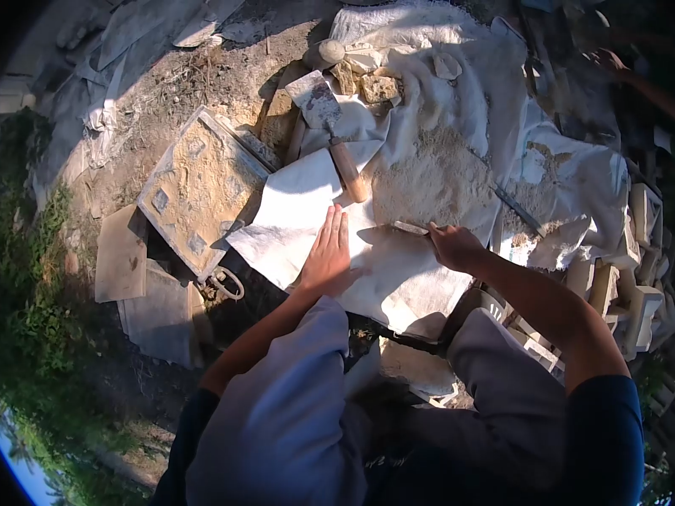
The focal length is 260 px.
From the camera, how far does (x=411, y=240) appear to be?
54.2 cm

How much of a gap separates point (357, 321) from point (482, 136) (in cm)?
50.5

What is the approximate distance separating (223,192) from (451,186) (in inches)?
17.56

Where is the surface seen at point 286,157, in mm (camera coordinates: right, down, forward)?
(-101, -188, 482)

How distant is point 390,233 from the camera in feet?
1.767

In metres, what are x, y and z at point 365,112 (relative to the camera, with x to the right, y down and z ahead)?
(0.052, -0.284, 0.468)

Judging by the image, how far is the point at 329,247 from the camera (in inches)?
19.29

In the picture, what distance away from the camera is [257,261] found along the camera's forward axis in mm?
451

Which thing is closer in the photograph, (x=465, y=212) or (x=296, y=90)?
(x=296, y=90)

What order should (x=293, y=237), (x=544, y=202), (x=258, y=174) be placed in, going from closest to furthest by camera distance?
(x=258, y=174)
(x=293, y=237)
(x=544, y=202)

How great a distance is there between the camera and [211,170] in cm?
39.3

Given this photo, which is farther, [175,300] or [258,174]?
[175,300]

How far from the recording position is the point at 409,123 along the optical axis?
47.2 cm

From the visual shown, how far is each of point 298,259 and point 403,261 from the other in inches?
8.93

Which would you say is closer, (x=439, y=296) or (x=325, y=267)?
(x=325, y=267)

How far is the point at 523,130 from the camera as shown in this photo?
442mm

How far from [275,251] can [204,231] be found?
0.134 m

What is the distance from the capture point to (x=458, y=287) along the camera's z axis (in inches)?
21.03

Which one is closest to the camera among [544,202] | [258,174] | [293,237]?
[258,174]

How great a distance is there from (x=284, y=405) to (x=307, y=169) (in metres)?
0.361

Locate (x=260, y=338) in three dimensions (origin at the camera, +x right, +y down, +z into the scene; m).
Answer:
(-0.117, 0.127, 0.364)

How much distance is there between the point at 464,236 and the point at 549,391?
296 millimetres

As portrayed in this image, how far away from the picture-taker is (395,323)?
540 millimetres
